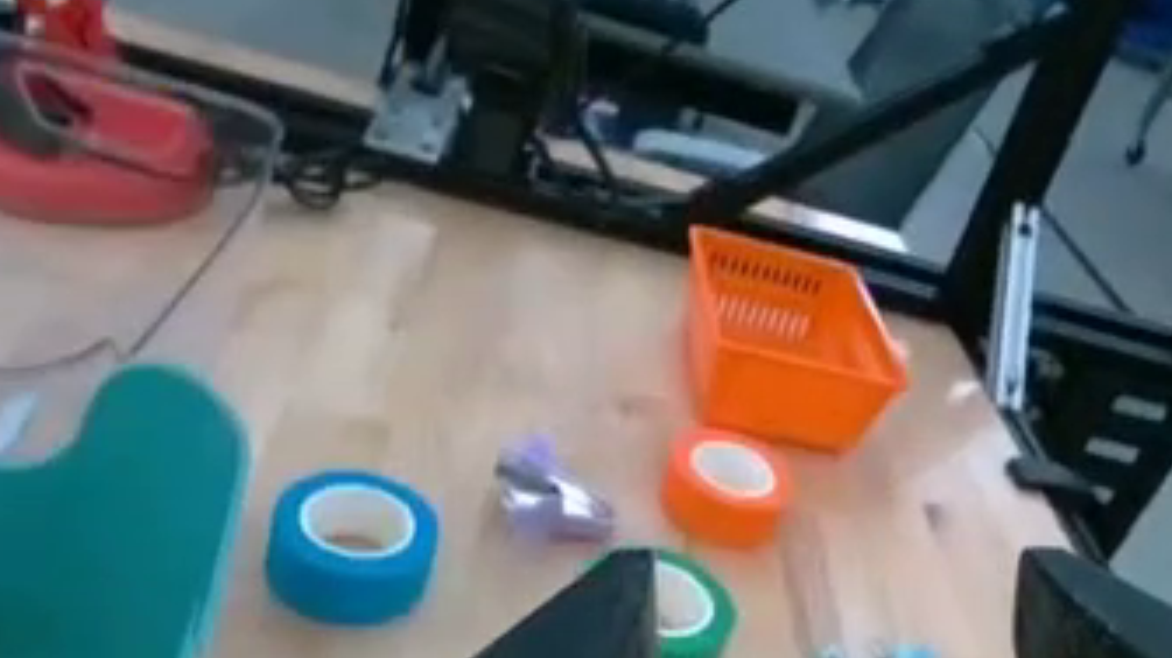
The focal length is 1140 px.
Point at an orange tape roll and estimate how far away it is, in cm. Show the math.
Location: (729, 488)
Opposite edges: (667, 475), (786, 505)
Size in the image = √((786 − 667)² + (505 − 475)²) = 123 px
Physical size ≈ 5.7 cm
Depth = focal length × physical size ÷ size in the image = 1140 × 5.7 ÷ 123 = 52.8 cm
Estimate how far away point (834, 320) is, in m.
0.712
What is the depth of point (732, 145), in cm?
112.3
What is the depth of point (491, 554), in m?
0.473
